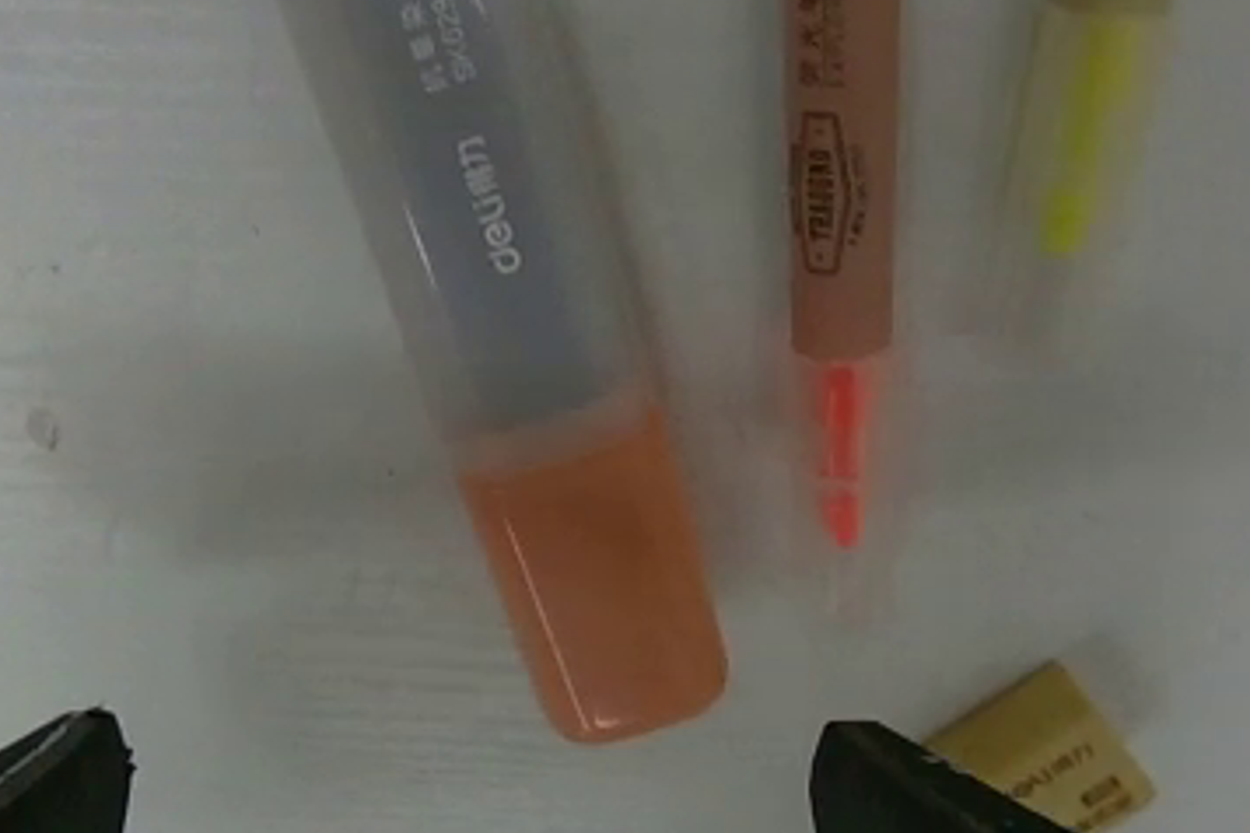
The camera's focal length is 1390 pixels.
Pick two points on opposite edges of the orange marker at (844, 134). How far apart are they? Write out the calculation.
Actual span ≈ 1.1 cm
Opposite edges: (793, 134), (898, 134)
Span in the image = 898 - 793 = 105 px
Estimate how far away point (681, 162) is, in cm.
14.5
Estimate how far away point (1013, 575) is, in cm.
17.8
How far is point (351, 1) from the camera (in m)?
0.133
